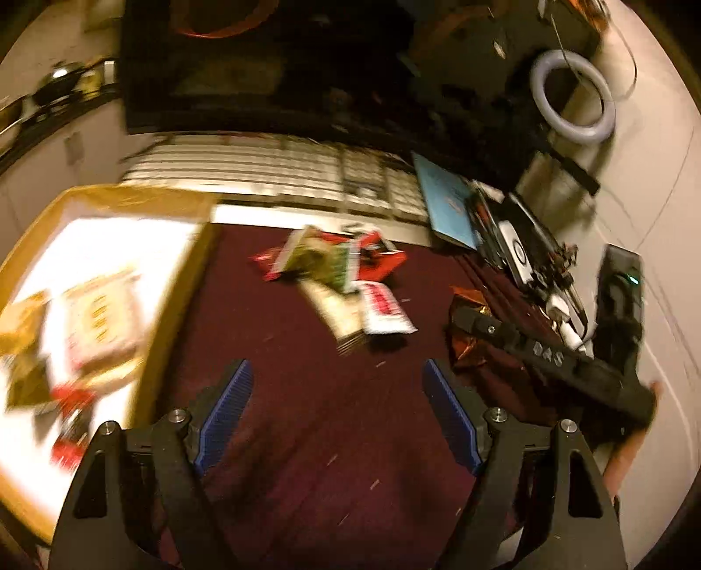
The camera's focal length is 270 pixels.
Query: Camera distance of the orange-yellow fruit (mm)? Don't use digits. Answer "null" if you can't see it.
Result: null
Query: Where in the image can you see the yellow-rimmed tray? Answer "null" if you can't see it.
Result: (175, 298)
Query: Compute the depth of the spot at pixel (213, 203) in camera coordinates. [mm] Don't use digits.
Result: Two hundred twenty-eight millimetres.
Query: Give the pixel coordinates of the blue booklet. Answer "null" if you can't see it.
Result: (451, 205)
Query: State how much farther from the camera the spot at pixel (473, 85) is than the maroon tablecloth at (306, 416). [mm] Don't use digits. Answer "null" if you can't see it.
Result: One hundred twelve millimetres.
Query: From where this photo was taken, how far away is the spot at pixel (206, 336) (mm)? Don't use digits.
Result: One hundred eighty-four millimetres.
